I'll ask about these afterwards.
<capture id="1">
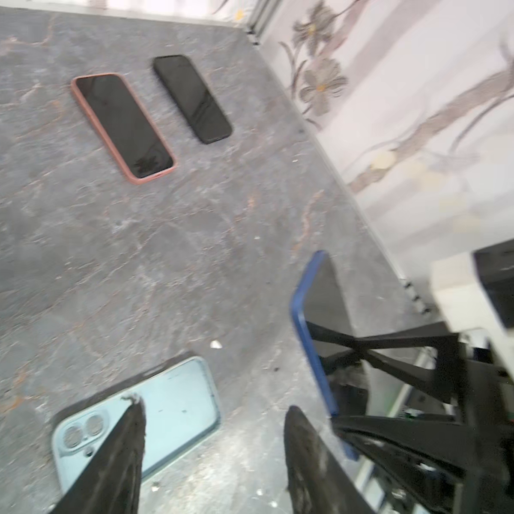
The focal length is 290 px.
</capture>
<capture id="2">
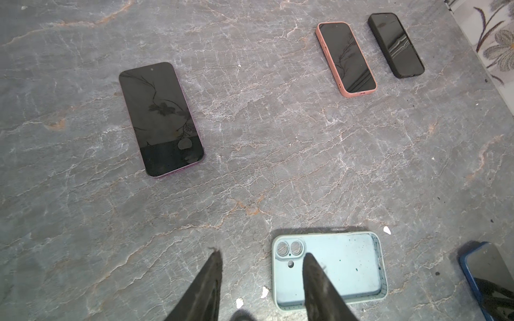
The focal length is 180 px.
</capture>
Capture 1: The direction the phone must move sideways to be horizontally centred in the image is right.
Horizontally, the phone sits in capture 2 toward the left.
